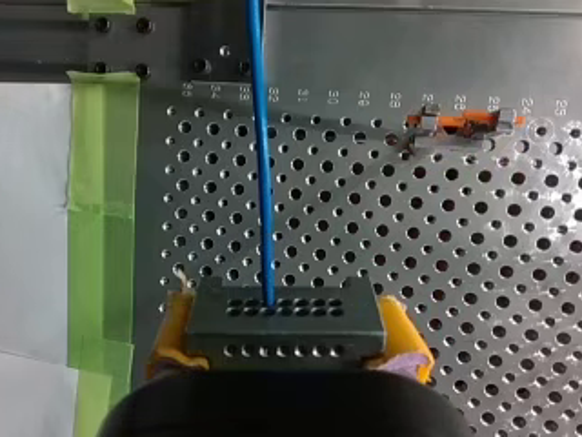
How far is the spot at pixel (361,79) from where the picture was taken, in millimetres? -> 360
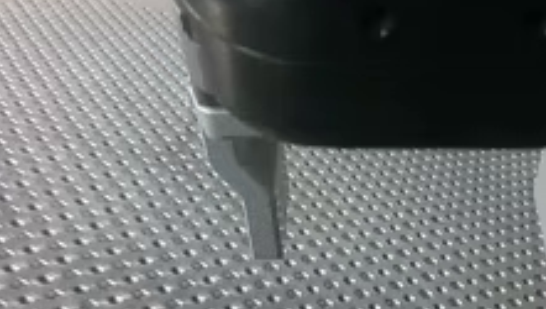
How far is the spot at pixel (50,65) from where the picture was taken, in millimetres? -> 679
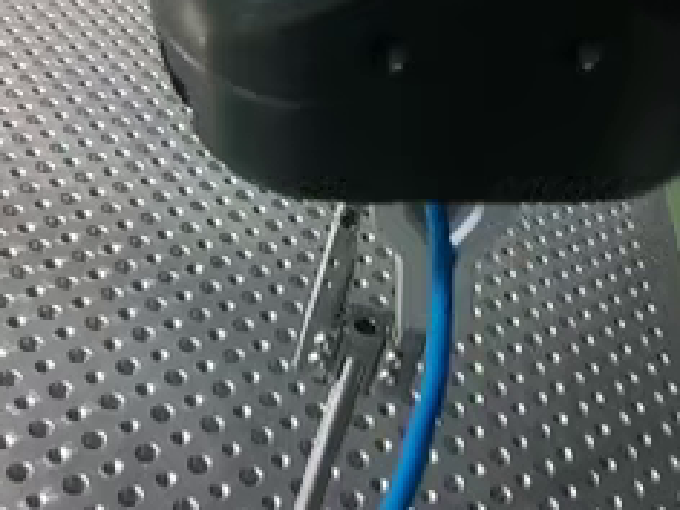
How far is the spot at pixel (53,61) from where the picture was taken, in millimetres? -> 542
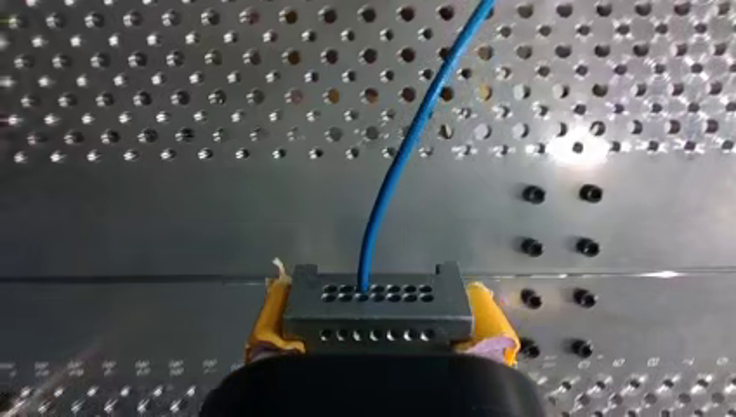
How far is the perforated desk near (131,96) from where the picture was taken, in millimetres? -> 278
